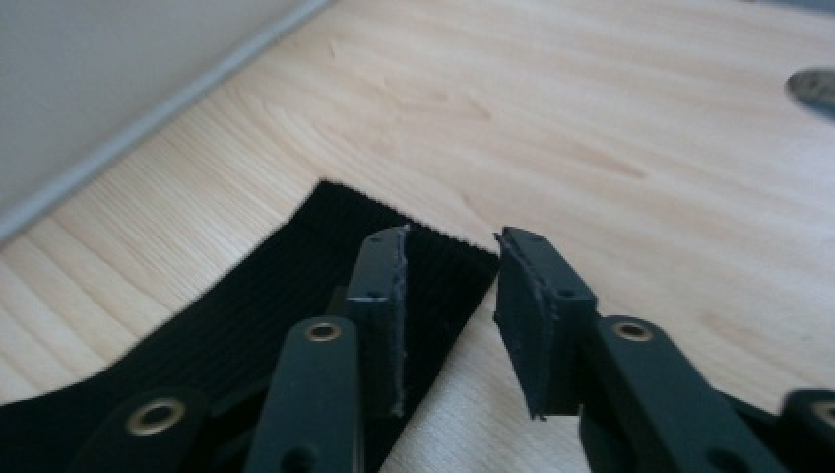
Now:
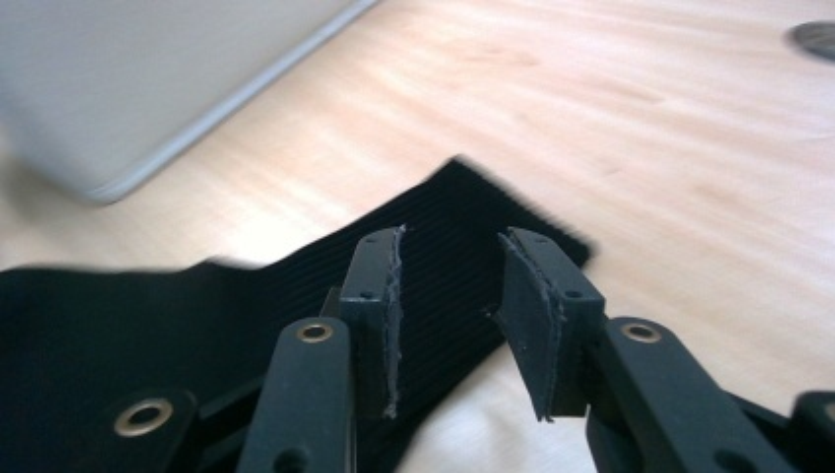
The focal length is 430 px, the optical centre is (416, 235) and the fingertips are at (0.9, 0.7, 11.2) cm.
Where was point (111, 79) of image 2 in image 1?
out of view
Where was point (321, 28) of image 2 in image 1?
[220, 61]
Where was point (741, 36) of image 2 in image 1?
[734, 85]
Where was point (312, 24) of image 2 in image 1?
[205, 57]
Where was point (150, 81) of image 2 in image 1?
out of view
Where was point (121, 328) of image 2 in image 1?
out of view
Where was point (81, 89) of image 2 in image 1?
out of view
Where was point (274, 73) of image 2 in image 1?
[149, 125]
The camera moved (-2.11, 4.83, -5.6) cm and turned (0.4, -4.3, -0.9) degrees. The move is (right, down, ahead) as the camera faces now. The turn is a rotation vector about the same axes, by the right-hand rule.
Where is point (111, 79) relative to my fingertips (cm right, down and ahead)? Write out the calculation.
Match in image 1: out of view, so can't triangulate
Estimated depth ~ 18.9 cm
Right of the camera ~ -13.6 cm
Down from the camera ~ -7.0 cm
From the fingertips = (right, down, depth) - fingertips = (-13.6, -7.0, 18.9) - (0.9, 0.7, 11.2) = (-14.5, -7.7, 7.7) cm
Would closing now pinch that exact spot? no
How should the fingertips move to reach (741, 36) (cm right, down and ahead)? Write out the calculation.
Match in image 1: (734, 85)
Lens distortion: small
Without the rotation = (734, 85) rotated by (-0.4, 4.3, 0.9) degrees = (789, 85)
Disparity in y = 85 - 36 = 49 px
Pixels from centre = 85 - 235 = -150 px
Depth = (focal length * move down - pixels from centre * move ahead) / disparity = (430 * 4.83 - (-150) * (-5.6)) / 49 = (2076.9 - 840) / 49 = 1236.9 / 49 = 25.2 cm
Right of the camera ~ 19.2 cm
Down from the camera ~ -11.9 cm
From the fingertips = (right, down, depth) - fingertips = (19.2, -11.9, 25.2) - (0.9, 0.7, 11.2) = (18.3, -12.6, 14.0) cm
Would closing now pinch that exact spot? no
